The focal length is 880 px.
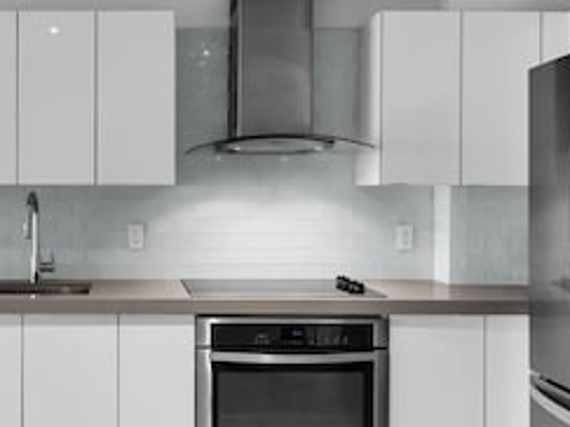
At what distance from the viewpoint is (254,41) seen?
3.99 metres

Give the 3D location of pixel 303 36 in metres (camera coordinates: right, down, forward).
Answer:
(0.07, -0.80, 4.02)

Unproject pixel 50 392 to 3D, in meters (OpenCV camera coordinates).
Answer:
(-0.94, 0.72, 3.40)

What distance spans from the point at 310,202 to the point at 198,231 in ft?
1.85

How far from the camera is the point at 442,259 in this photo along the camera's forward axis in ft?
14.5

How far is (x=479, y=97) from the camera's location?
4101mm

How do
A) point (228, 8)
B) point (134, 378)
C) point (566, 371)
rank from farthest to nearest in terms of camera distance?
point (228, 8)
point (134, 378)
point (566, 371)

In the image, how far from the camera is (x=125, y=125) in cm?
381

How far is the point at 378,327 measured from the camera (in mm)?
3635

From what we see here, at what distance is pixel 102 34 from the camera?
379 cm

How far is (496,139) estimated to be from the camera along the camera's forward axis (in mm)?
4120

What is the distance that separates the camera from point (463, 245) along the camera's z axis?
434 cm

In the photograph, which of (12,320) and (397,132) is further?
(397,132)

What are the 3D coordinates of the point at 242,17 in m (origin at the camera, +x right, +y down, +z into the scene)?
(-0.20, -0.88, 3.98)

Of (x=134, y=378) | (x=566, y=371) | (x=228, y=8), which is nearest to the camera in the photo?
(x=566, y=371)

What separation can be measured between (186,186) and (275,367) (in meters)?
1.11

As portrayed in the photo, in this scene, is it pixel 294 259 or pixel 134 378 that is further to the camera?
pixel 294 259

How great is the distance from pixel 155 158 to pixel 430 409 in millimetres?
1542

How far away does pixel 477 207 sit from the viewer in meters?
4.36

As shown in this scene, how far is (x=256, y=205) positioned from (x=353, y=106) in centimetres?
67

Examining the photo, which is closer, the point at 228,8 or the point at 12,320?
the point at 12,320

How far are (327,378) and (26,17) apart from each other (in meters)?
2.01

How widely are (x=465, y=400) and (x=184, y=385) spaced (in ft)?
3.71
